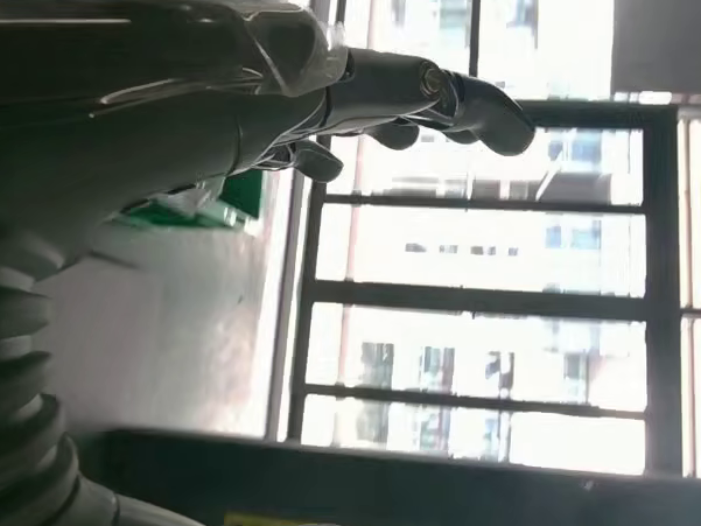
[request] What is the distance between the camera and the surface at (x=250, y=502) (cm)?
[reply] 42.5 centimeters
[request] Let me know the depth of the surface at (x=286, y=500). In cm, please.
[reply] 42.0 centimeters
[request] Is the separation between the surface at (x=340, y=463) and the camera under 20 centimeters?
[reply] No
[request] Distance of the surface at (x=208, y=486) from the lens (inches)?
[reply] 17.1 inches
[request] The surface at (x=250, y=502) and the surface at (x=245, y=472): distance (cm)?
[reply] 2.3 centimeters
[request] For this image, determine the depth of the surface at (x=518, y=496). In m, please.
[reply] 0.371 meters
